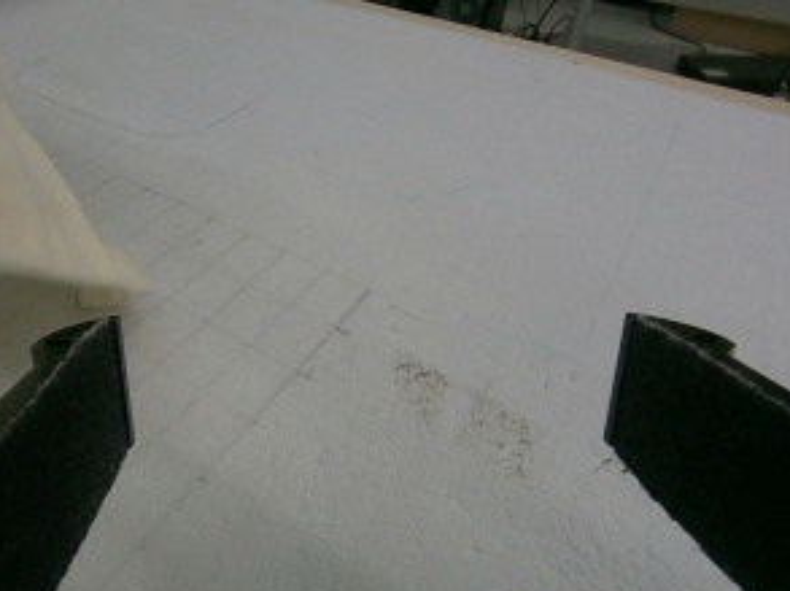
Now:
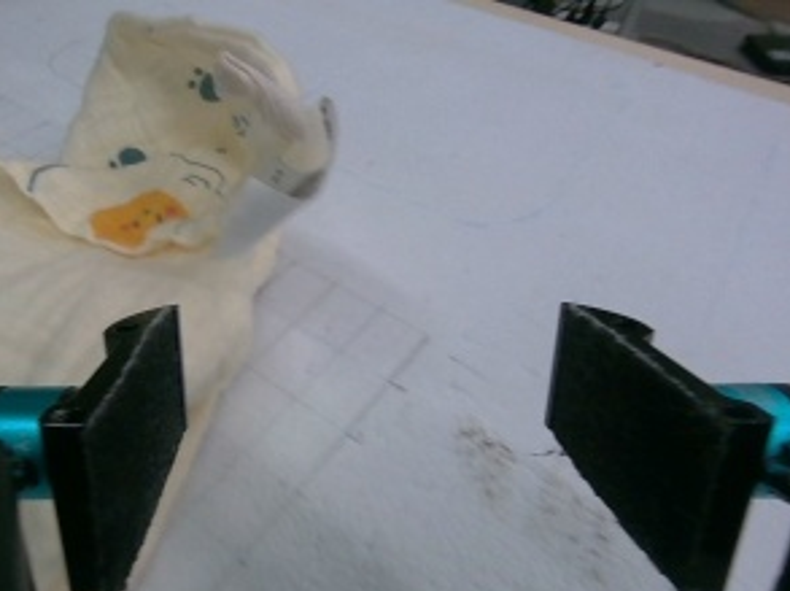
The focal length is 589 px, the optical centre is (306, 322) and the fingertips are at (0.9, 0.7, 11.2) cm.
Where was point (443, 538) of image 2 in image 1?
[384, 450]
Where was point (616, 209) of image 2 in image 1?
[537, 181]
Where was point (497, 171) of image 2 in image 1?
[430, 154]
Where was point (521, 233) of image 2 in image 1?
[452, 203]
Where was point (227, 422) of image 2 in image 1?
[188, 366]
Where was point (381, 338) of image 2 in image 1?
[327, 293]
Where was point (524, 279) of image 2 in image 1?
[455, 240]
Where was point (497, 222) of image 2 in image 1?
[430, 195]
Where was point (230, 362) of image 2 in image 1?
[189, 319]
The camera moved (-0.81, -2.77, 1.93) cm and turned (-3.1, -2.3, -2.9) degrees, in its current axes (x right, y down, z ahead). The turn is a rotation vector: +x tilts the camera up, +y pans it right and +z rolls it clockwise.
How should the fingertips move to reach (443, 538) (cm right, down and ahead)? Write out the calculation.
In image 1: (384, 450)
Lens distortion: small
Corrected for the turn = (384, 450) rotated by (3.1, 2.3, 2.9) degrees = (401, 422)
Shift in y = 422 - 538 = -116 px
Pixels from centre = 422 - 322 = 100 px
Depth = (focal length * move down - pixels from centre * move ahead) / shift = (589 * (-2.77) - 100 * 1.93) / (-116) = (-1631.53 - 193) / (-116) = -1824.53 / (-116) = 15.7 cm
Right of the camera = (x - centre x) * depth / focal length = (443 - 306) * 15.7 / 589 = 3.7 cm
Down from the camera = (y - centre y) * depth / focal length = (538 - 322) * 15.7 / 589 = 5.8 cm
Offset = (right, down, depth) - fingertips = (3.7, 5.8, 15.7) - (0.9, 0.7, 11.2) = (2.8, 5.1, 4.5) cm
Between the fingers? no
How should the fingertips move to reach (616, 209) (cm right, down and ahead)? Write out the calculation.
In image 1: (537, 181)
Lens distortion: small
Corrected for the turn = (537, 181) rotated by (3.1, 2.3, 2.9) degrees = (576, 157)
Shift in y = 157 - 209 = -52 px
Pixels from centre = 157 - 322 = -165 px
Depth = (focal length * move down - pixels from centre * move ahead) / shift = (589 * (-2.77) - (-165) * 1.93) / (-52) = (-1631.53 - (-318.45)) / (-52) = -1313.08 / (-52) = 25.3 cm
Right of the camera ~ 13.5 cm
Down from the camera ~ -4.9 cm
Offset = (right, down, depth) - fingertips = (13.5, -4.9, 25.3) - (0.9, 0.7, 11.2) = (12.6, -5.6, 14.1) cm
Between the fingers? no
